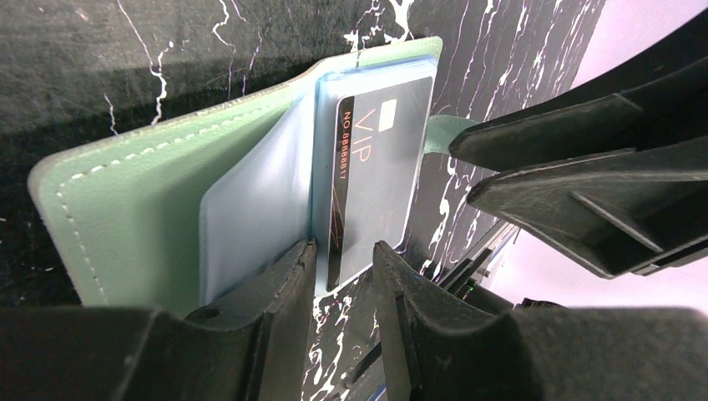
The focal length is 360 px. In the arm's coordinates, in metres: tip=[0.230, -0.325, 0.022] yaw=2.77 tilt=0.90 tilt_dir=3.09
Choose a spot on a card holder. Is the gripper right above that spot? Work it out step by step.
Card holder: at (118, 188)
Where the gripper would land: (341, 246)
Gap right in the picture ≈ -0.065 m
Gap up in the picture ≈ 0.059 m
Picture right, in the arm's axes = (cos(yaw), sin(yaw)) = (cos(2.77), sin(2.77)) = (-0.932, 0.363)
Picture up, in the arm's axes = (-sin(yaw), cos(yaw)) = (-0.363, -0.932)
Move = gap right × picture right + gap up × picture up = -0.065 × (-0.932, 0.363) + 0.059 × (-0.363, -0.932) = (0.039, -0.079) m
New position = tip + move = (0.230, -0.325) + (0.039, -0.079) = (0.269, -0.404) m
Distance to move = √(0.039² + (-0.079)²) = 0.088 m
Lined up (within 0.02 m)? 0.088 ≥ 0.02, so no
